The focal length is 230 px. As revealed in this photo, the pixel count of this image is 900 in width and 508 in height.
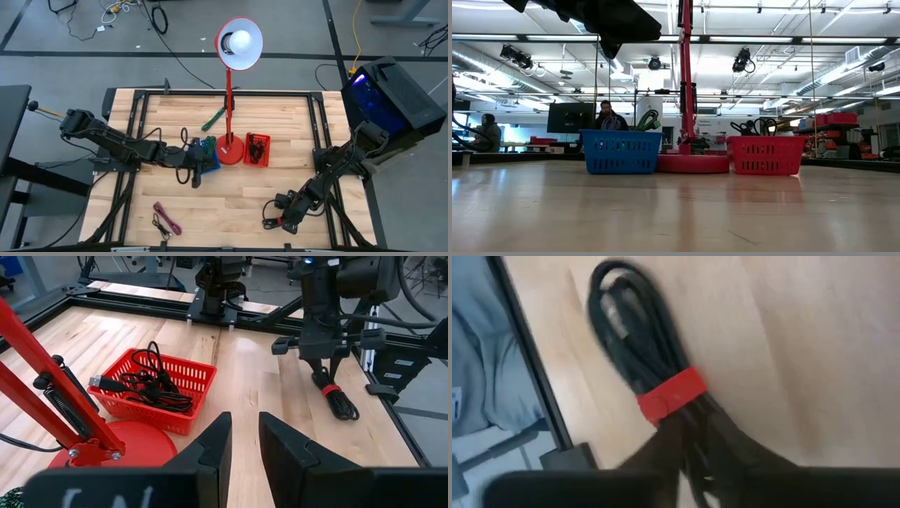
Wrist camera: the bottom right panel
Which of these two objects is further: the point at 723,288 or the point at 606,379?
the point at 606,379

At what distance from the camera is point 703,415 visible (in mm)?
97

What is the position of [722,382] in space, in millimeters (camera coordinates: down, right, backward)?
(0, 20, -93)

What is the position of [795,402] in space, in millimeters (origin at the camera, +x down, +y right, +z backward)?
(7, 44, -82)

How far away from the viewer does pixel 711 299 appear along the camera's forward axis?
0.088 metres

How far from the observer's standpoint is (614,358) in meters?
0.104

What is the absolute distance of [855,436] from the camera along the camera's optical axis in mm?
77

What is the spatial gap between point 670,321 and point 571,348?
0.063m

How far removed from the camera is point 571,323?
0.395 ft

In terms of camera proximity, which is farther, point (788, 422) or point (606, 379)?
point (606, 379)

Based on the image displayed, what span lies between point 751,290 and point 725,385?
3.7 cm

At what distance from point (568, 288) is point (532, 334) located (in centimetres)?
4.0

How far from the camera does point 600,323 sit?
10.3cm

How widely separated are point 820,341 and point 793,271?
0.082ft

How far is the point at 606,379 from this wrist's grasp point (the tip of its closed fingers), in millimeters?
53

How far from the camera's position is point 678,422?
0.091 m

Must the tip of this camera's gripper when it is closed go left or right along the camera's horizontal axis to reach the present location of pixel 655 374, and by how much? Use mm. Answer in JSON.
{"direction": "left", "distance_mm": 18}

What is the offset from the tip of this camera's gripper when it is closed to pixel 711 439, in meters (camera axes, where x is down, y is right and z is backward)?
(0.004, 0.004, 0.018)

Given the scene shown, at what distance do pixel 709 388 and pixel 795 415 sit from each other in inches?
1.34

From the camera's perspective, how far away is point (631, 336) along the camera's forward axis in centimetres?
10.0

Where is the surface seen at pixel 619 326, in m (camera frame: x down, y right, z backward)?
(-0.025, -0.024, -0.102)

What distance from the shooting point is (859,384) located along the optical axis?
0.075m

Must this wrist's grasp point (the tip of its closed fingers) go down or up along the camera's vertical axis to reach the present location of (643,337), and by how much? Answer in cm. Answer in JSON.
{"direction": "up", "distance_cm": 3.8}

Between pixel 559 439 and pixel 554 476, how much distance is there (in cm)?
12.9

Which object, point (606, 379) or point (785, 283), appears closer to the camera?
point (785, 283)
